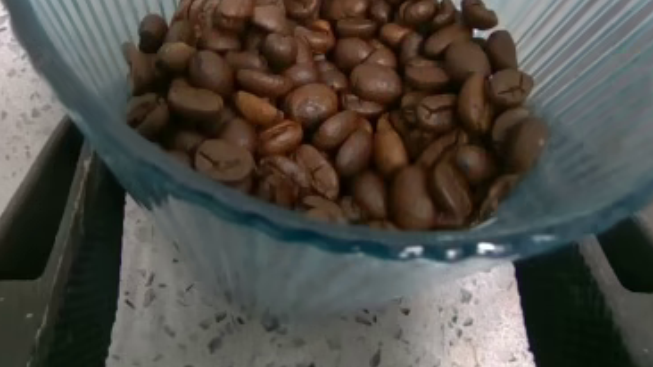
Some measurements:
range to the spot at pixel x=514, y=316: 0.161 m.
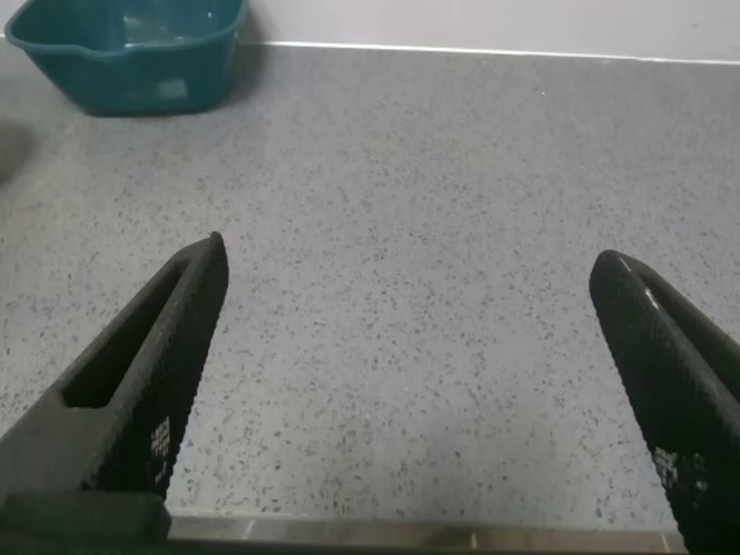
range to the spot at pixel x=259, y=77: 0.568 m.
